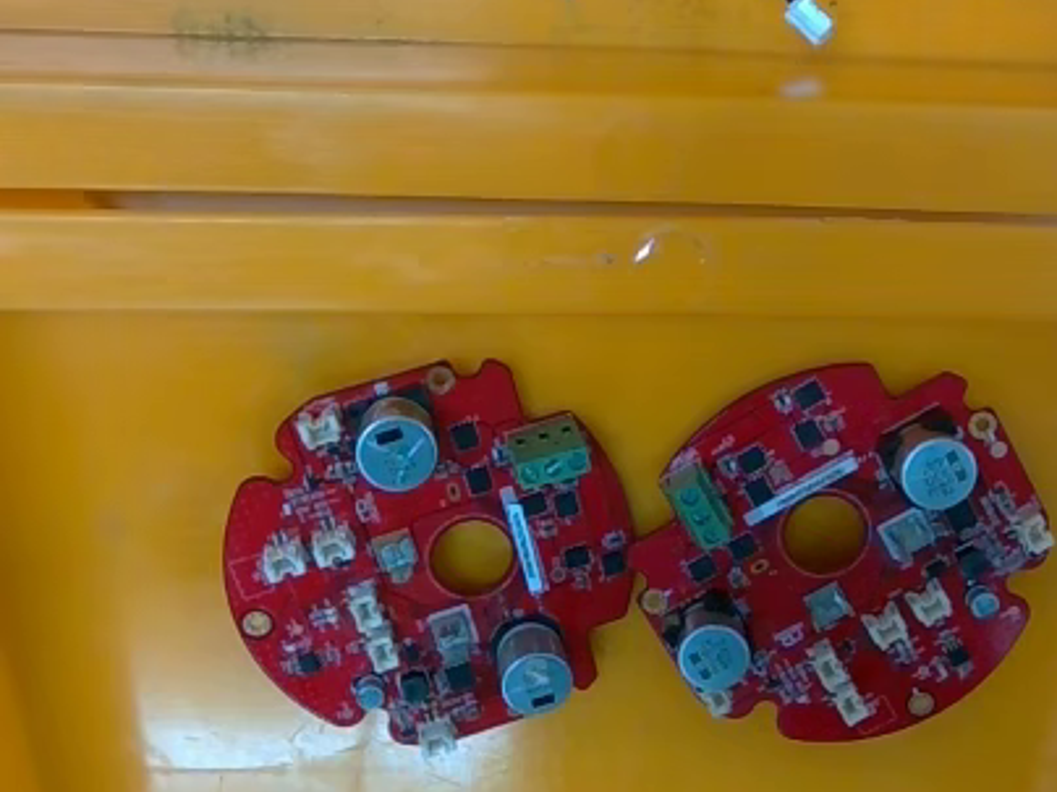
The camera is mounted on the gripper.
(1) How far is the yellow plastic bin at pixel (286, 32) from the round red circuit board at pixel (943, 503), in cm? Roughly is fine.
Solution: 16 cm or so.
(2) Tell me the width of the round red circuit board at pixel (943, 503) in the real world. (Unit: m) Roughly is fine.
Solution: It measures about 0.09 m.
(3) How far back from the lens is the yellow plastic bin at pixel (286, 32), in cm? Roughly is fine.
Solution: It's roughly 20 cm from the lens.
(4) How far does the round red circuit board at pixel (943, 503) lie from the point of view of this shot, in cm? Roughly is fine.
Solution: Roughly 22 cm.
